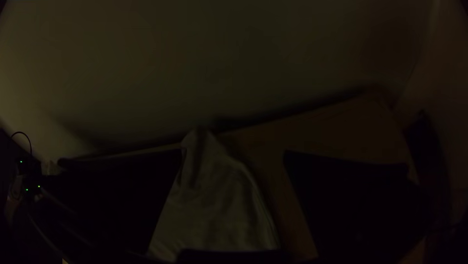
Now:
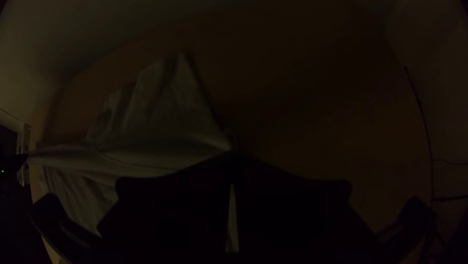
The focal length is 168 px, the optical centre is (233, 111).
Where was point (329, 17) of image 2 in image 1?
[358, 123]
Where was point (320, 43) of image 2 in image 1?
[349, 157]
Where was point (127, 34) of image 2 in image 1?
[176, 129]
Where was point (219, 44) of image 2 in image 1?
[269, 164]
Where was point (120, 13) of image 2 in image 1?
[170, 114]
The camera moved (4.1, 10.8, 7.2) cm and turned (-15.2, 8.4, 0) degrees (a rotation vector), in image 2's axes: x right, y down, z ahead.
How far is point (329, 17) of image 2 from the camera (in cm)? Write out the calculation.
Same point in image 1: (358, 123)
Lens distortion: too large to triangulate
Depth by eye ≈ 21.5 cm
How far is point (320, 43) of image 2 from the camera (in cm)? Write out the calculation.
Same point in image 1: (349, 157)
Lens distortion: too large to triangulate
Depth by eye ≈ 19.9 cm
